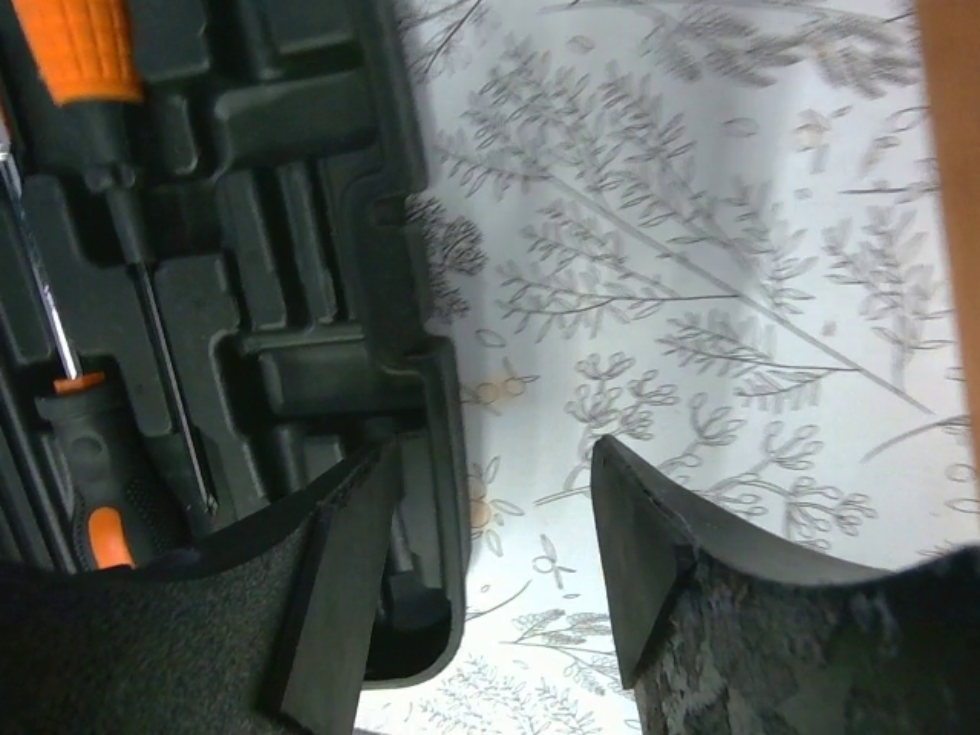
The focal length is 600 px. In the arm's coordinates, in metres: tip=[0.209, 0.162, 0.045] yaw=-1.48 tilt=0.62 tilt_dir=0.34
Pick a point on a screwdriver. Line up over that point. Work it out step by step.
Screwdriver: at (80, 42)
Spot straight below the gripper: (516, 398)
Gap right in the image ~ -0.105 m
Gap up in the image ~ 0.098 m
Image right, in the arm's axes = (cos(yaw), sin(yaw)) = (cos(-1.48), sin(-1.48)) = (0.091, -0.996)
Image up, in the arm's axes = (-sin(yaw), cos(yaw)) = (0.996, 0.091)
Move = gap right * image right + gap up * image up = -0.105 * (0.091, -0.996) + 0.098 * (0.996, 0.091) = (0.088, 0.113) m
Goal = tip + move = (0.209, 0.162) + (0.088, 0.113) = (0.297, 0.275) m
Length of the move = sqrt(0.088**2 + 0.113**2) = 0.143 m
Lined up before moving (within 0.02 m)? 0.143 >= 0.02, so no
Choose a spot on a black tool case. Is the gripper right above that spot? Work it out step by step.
Black tool case: at (277, 149)
Spot straight below the gripper: (516, 398)
Gap right in the image ~ -0.059 m
Gap up in the image ~ 0.073 m
Image right, in the arm's axes = (cos(yaw), sin(yaw)) = (cos(-1.48), sin(-1.48)) = (0.091, -0.996)
Image up, in the arm's axes = (-sin(yaw), cos(yaw)) = (0.996, 0.091)
Move = gap right * image right + gap up * image up = -0.059 * (0.091, -0.996) + 0.073 * (0.996, 0.091) = (0.067, 0.065) m
Goal = tip + move = (0.209, 0.162) + (0.067, 0.065) = (0.276, 0.227) m
Length of the move = sqrt(0.067**2 + 0.065**2) = 0.093 m
Lined up (within 0.02 m)? 0.093 >= 0.02, so no
